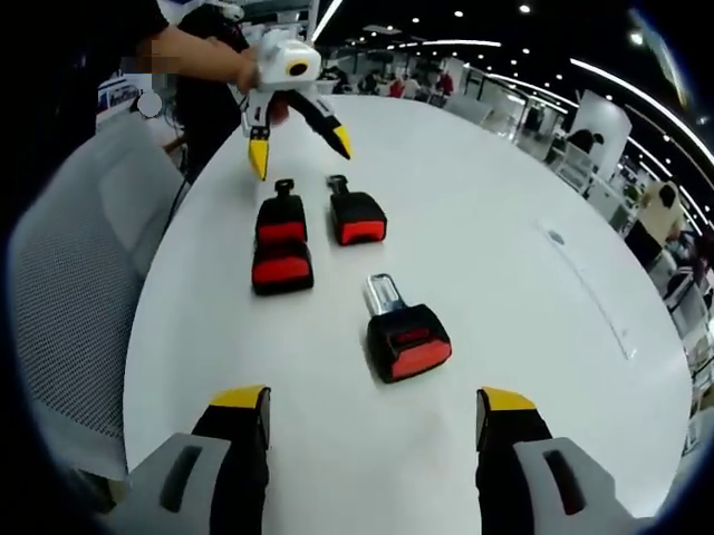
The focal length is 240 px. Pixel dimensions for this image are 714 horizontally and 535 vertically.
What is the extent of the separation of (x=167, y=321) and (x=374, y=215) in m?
0.226

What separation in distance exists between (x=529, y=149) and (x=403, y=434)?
522.3 cm

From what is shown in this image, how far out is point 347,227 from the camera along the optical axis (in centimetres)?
22.5

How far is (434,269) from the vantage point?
0.760ft

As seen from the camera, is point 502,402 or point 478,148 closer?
point 502,402

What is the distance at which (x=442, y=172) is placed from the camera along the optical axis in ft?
1.345

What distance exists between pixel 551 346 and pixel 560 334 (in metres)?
0.027

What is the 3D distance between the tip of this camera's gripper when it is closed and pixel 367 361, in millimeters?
38

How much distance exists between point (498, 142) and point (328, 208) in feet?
3.057

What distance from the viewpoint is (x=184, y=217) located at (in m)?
0.256

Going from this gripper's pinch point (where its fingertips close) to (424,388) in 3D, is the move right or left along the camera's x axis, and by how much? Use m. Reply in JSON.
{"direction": "right", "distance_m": 0.039}

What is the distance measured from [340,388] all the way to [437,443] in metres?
0.078

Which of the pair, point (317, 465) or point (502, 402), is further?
point (317, 465)

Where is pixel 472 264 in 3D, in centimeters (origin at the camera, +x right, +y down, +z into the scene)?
(11.9, -1.3, 24.3)

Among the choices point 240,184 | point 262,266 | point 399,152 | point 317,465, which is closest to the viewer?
point 317,465

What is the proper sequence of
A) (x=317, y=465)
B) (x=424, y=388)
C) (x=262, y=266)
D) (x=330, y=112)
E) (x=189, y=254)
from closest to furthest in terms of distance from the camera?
(x=317, y=465) < (x=424, y=388) < (x=262, y=266) < (x=189, y=254) < (x=330, y=112)

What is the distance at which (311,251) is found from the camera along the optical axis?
0.756ft

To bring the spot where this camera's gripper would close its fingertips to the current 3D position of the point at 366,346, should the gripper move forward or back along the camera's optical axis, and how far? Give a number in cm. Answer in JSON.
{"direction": "forward", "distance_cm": 4.6}

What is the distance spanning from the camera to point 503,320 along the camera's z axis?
0.198 meters

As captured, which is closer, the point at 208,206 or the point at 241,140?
the point at 208,206

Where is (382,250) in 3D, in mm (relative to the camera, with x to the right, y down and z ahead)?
(18, -27, 242)

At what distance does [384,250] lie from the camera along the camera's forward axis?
24.2 cm

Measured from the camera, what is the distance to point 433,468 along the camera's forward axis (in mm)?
113

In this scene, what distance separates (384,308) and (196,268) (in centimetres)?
19.3

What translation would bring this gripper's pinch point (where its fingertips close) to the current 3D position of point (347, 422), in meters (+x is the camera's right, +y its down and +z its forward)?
(-0.015, 0.033, 0.007)

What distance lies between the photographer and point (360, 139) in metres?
0.495

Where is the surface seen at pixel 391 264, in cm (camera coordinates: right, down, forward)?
(2.5, -1.2, 23.0)
